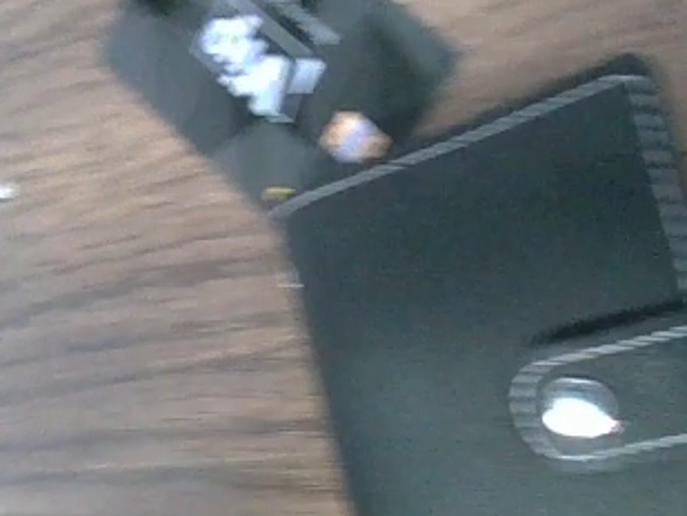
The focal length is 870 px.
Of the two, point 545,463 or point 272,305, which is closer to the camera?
point 545,463

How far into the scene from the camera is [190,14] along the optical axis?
0.679 feet

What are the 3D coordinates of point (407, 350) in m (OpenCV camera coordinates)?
(0.012, 0.017, 0.160)

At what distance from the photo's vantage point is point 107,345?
223 mm

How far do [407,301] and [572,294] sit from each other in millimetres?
31

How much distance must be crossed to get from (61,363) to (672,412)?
6.30 inches

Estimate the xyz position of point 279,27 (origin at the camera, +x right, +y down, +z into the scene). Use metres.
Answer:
(-0.014, -0.050, 0.194)

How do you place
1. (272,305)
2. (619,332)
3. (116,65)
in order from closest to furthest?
(619,332)
(272,305)
(116,65)

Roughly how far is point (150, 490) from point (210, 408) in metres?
0.030

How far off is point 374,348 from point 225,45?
0.082 m

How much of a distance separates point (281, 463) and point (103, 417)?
0.057m

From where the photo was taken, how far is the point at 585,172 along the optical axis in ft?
0.467

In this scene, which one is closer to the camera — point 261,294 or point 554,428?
point 554,428

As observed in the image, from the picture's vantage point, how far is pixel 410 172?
159mm

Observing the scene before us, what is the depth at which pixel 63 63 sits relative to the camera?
0.229 metres

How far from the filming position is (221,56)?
202mm

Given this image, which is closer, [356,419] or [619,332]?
[619,332]

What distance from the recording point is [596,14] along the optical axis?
0.159 metres

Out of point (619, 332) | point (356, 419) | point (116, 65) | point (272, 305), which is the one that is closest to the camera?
point (619, 332)

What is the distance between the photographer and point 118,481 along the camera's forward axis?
22.2cm

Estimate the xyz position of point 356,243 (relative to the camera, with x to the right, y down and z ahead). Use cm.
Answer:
(0.3, -0.3, 16.6)

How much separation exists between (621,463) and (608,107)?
58 millimetres

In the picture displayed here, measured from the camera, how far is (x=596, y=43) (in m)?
0.158
